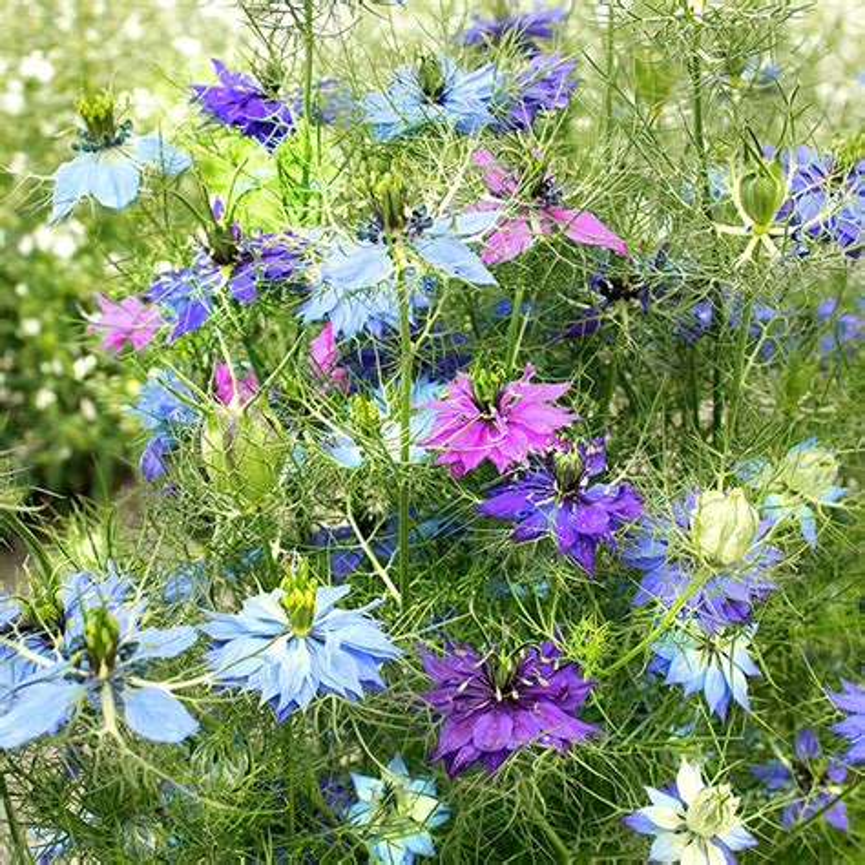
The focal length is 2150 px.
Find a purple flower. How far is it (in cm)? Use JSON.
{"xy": [504, 703], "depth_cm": 52.6}
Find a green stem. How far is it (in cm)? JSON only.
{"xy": [404, 433], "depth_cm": 53.2}
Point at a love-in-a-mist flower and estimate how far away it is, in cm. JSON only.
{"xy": [298, 645], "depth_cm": 49.2}
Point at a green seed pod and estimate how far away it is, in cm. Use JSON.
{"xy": [243, 451], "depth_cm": 53.4}
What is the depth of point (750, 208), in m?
0.563
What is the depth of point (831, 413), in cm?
66.7
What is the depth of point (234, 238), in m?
0.596
